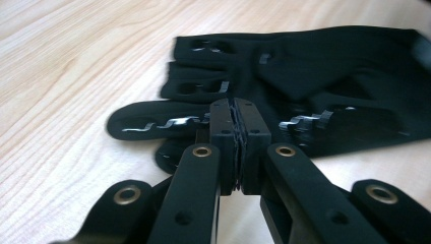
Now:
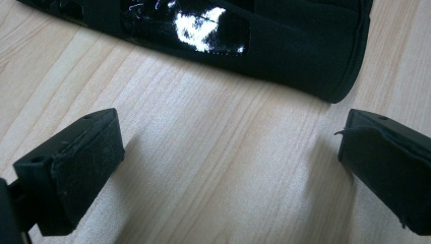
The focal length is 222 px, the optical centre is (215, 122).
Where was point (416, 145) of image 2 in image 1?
on the gripper
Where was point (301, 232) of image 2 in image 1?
out of view
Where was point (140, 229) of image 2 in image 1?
out of view
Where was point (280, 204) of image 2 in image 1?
out of view
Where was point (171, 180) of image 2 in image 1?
out of view
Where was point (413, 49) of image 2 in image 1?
out of view
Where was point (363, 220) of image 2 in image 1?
out of view
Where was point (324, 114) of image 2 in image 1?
out of view
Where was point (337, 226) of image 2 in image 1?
out of view
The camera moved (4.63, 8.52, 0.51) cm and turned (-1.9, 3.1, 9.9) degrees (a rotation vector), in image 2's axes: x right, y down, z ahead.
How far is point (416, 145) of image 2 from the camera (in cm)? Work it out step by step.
In image 1: it moves with the camera, so can't triangulate
Estimated depth: about 5.7 cm
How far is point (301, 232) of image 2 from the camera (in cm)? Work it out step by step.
In image 1: out of view, so can't triangulate
Estimated depth: about 8.6 cm
